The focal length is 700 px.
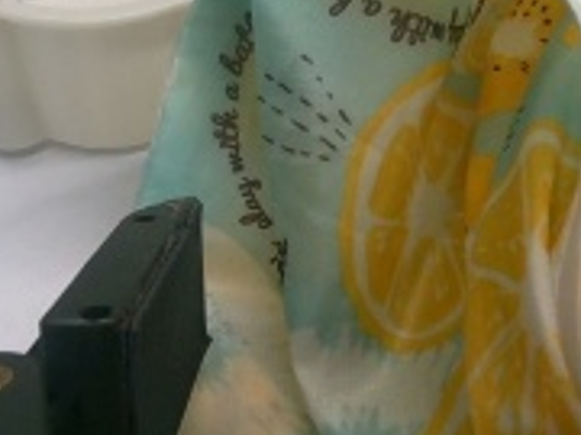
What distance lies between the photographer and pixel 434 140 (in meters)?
0.10

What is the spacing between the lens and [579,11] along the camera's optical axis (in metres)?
0.09

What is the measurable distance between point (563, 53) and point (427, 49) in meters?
0.02

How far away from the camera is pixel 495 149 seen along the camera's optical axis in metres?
0.10

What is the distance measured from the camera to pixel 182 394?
3.22 inches

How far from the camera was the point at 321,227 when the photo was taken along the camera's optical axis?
0.10m

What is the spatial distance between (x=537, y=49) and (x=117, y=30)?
78 millimetres

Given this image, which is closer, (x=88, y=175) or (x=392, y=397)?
(x=392, y=397)

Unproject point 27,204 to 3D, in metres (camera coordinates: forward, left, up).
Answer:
(0.149, 0.055, 0.003)

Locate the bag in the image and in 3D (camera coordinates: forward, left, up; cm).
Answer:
[443, 227], at (10.4, -2.3, -0.1)

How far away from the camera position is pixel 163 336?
7.5 cm

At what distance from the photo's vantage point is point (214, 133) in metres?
0.11

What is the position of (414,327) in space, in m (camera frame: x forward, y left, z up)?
(0.102, -0.018, -0.016)

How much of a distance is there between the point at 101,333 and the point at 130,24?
0.272 feet

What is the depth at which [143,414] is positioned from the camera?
6.9 cm

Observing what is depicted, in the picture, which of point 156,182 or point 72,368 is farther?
point 156,182

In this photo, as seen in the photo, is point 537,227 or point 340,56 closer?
point 537,227
